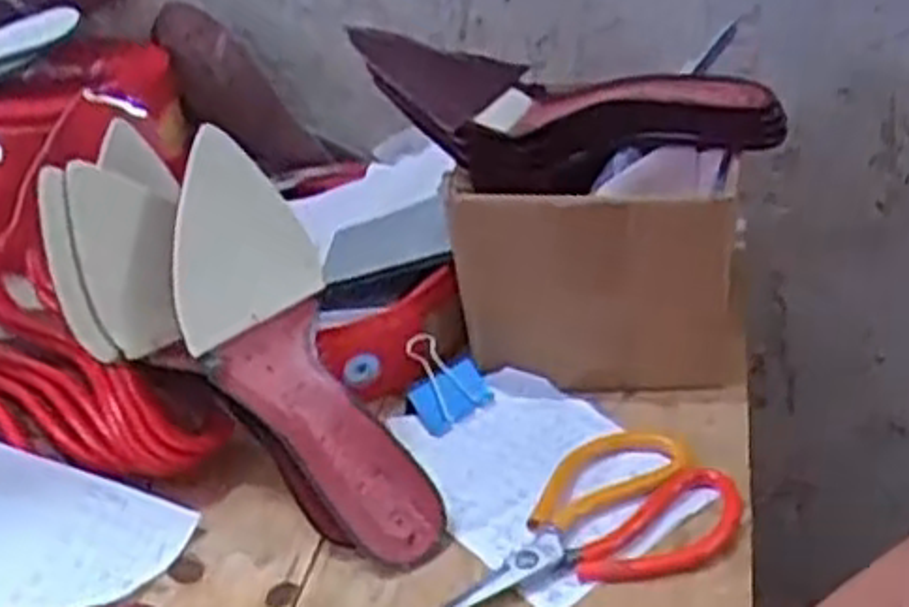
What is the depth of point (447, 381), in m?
0.691
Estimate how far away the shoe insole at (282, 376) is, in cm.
62.0
